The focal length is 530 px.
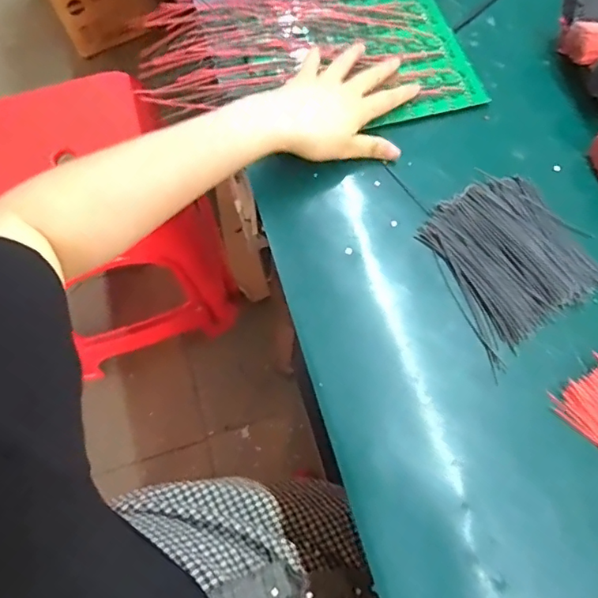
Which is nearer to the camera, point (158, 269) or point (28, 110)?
point (28, 110)

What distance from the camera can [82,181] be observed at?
363 mm

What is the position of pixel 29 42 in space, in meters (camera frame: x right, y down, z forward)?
(-0.711, -0.680, 1.347)

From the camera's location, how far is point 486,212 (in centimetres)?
43.8

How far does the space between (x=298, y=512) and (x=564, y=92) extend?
18.42 inches

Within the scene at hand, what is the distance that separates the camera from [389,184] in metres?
0.456

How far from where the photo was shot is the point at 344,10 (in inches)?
20.23

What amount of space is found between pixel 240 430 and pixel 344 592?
2.023 ft

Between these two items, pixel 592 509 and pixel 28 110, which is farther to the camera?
pixel 28 110

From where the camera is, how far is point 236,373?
1.089m

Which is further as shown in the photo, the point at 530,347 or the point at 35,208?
the point at 530,347

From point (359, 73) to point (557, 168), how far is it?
20.0cm

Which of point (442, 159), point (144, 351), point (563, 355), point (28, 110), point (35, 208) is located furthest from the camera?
point (144, 351)

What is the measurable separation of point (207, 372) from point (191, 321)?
133 millimetres

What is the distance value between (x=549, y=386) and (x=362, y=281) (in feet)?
0.527

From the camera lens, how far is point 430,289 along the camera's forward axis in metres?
0.431

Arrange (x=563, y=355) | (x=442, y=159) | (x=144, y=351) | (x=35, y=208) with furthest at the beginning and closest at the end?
(x=144, y=351), (x=442, y=159), (x=563, y=355), (x=35, y=208)

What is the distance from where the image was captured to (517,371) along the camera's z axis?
406mm

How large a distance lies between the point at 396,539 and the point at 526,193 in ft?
0.967

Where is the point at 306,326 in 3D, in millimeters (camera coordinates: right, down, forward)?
(6, 20, 410)

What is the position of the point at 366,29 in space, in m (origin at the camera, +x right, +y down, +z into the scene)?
(0.069, -0.273, 0.510)

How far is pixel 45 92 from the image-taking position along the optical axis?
30.18 inches

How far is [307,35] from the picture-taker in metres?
0.506
